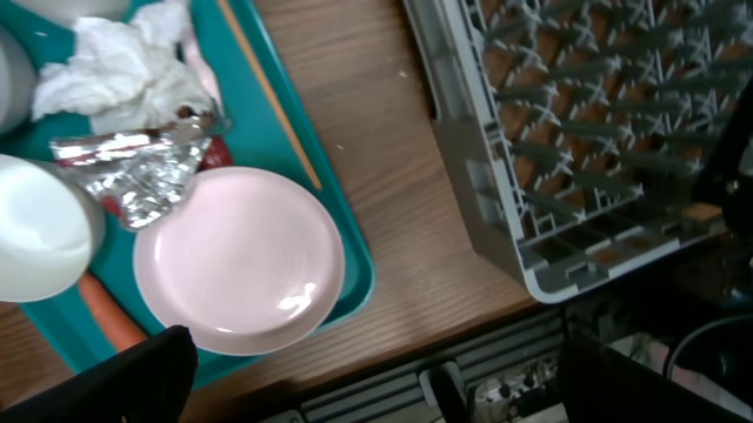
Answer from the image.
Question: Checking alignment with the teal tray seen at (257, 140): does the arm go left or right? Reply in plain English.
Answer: Horizontally, the teal tray seen at (257, 140) is offset from the gripper to the left.

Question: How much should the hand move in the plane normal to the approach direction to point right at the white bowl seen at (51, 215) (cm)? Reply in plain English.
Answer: To center the white bowl seen at (51, 215) on the tool axis, the gripper moves 28.5 centimeters left and 7.5 centimeters down.

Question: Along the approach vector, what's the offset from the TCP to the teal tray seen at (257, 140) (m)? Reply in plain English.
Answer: Along the tool axis, the teal tray seen at (257, 140) sits beyond the tool tip by 0.265 meters.

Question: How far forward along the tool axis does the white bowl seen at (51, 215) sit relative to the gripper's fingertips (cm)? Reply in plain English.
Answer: The forward offset of the white bowl seen at (51, 215) from the gripper's fingertips along the tool axis is 22.4 centimeters.

